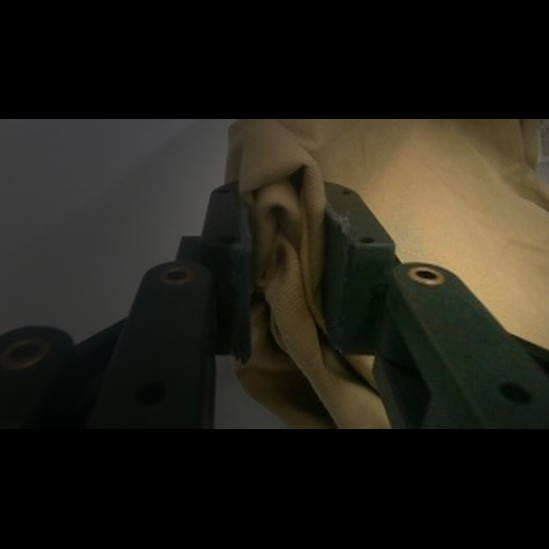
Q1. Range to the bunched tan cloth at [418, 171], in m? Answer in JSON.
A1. {"estimate_m": 0.184}

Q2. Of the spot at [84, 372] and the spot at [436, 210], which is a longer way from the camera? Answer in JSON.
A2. {"estimate": "spot at [436, 210]"}

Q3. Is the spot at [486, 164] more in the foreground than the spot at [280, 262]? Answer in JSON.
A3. {"estimate": false}

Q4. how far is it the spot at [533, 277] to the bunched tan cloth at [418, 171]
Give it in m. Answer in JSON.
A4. {"estimate_m": 0.073}

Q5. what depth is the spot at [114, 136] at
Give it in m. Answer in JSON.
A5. {"estimate_m": 0.165}

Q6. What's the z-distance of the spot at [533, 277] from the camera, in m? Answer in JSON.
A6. {"estimate_m": 0.193}

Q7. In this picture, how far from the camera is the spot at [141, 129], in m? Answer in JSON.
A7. {"estimate_m": 0.171}

